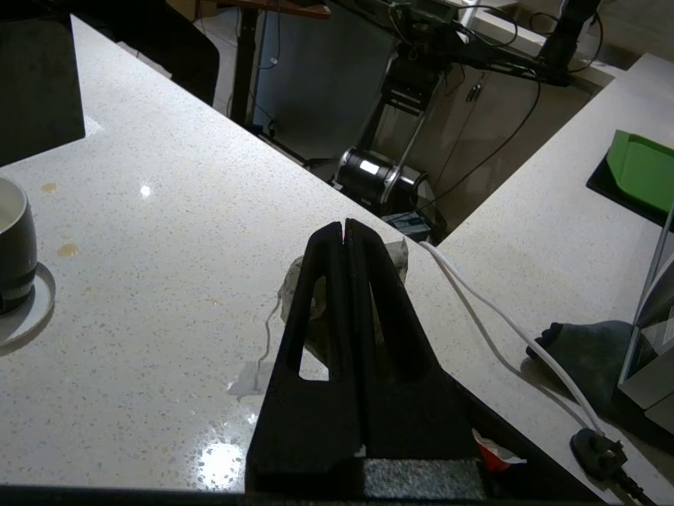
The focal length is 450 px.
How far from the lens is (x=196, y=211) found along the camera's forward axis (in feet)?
1.69

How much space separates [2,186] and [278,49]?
1.72 m

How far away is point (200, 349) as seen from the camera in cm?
39.2

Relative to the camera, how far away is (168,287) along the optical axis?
43.0 cm

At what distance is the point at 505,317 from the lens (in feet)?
1.67

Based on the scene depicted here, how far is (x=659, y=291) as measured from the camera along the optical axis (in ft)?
1.56

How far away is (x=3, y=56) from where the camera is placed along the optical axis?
436mm

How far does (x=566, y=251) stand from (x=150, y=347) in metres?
0.55

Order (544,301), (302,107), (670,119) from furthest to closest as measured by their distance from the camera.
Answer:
(302,107) → (670,119) → (544,301)

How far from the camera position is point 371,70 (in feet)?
5.51

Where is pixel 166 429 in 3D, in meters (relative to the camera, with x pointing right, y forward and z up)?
(-0.130, 0.335, -0.134)

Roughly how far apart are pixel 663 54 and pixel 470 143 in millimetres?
780

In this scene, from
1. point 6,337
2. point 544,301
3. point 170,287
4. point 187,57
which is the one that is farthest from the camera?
point 187,57

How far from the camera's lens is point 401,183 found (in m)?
1.59

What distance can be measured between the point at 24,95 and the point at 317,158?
1.59 m

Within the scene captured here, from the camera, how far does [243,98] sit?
1.72 metres

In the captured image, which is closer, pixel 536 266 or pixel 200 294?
pixel 200 294

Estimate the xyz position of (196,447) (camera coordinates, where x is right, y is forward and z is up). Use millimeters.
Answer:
(-105, 332, -145)

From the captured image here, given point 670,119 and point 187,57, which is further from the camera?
point 187,57

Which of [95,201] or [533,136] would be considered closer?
[95,201]

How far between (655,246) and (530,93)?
2.683 feet

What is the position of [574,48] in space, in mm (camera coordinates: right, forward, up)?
(625, 1236, 539)

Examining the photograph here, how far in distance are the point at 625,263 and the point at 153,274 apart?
62.2cm
